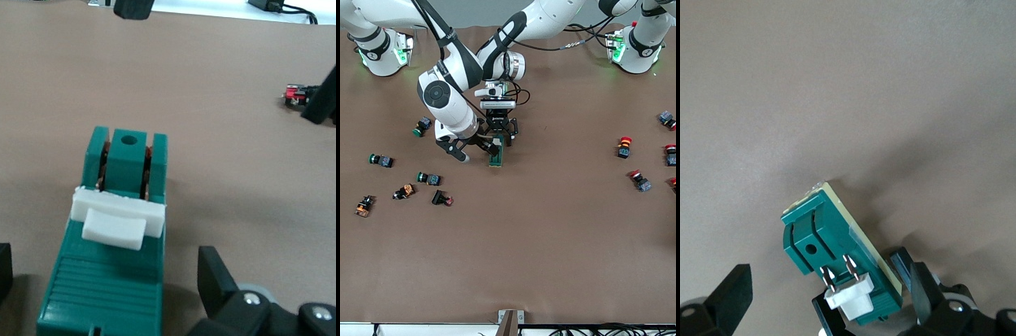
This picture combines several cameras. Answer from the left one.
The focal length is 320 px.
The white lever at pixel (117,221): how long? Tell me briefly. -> In real life, the white lever at pixel (117,221) is about 23 mm long.
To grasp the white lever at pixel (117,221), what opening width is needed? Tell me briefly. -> Width-wise, the white lever at pixel (117,221) comes in at 11 mm.
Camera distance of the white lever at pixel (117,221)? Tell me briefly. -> The estimated depth of the white lever at pixel (117,221) from the camera is 122 mm.
